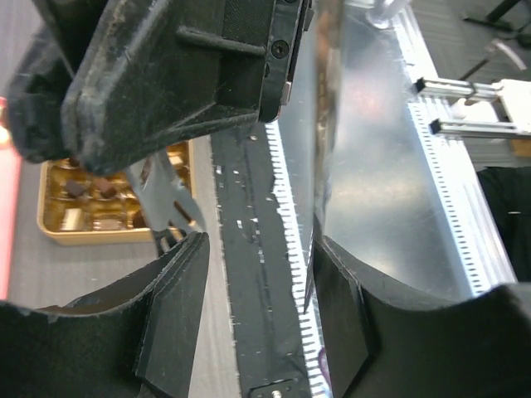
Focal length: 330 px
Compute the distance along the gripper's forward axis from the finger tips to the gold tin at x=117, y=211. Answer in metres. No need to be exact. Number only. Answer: 0.19
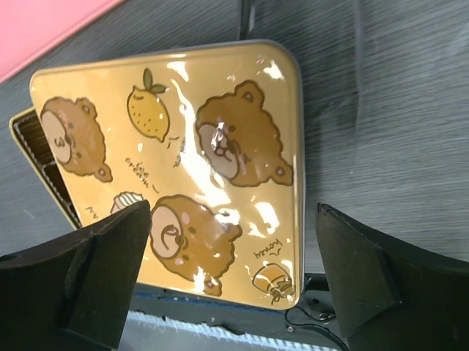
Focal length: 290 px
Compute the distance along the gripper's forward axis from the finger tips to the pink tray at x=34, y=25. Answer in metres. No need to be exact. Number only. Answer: 0.18
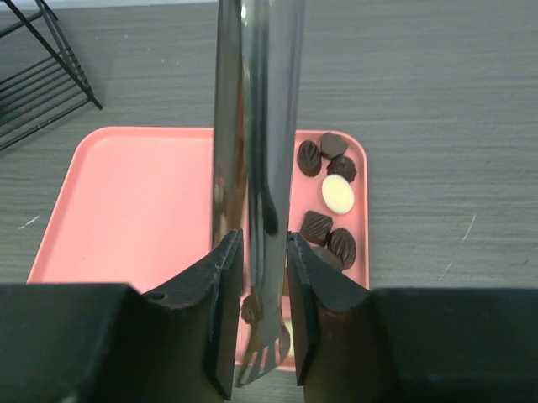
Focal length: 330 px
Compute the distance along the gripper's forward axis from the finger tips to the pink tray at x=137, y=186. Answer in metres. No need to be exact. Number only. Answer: 0.15
